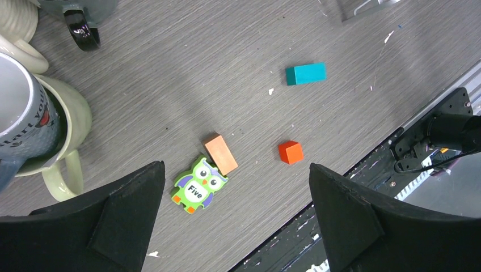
**Estimate the distance from the camera to the grey lettered cup at <30, 130>. A rough figure will do. Say it as you would aloud.**
Seven inches.

**how far left-right is the grey lettered cup at <30, 130> relative to the hand
A rough figure will do. Say it as you would aloud.**
Six inches to the left.

